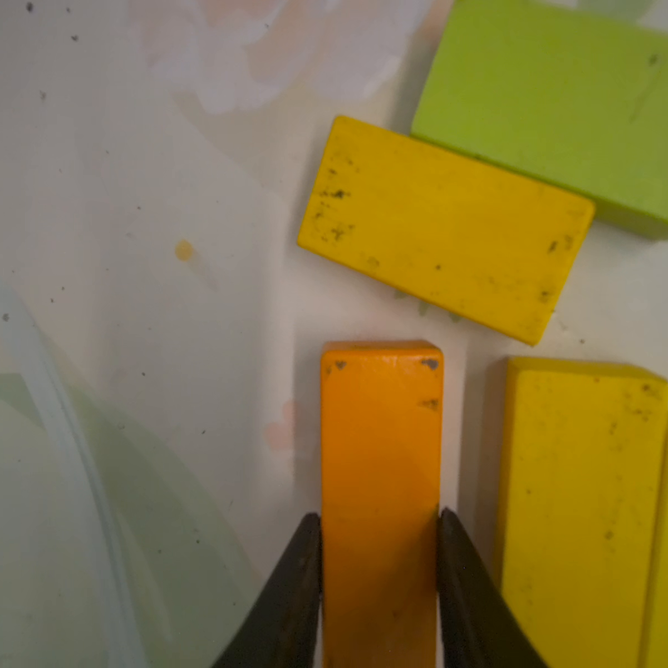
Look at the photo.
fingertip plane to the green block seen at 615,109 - 26 mm.
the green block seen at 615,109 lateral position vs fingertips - Right: 48 mm.
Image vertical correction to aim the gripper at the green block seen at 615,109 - Up.
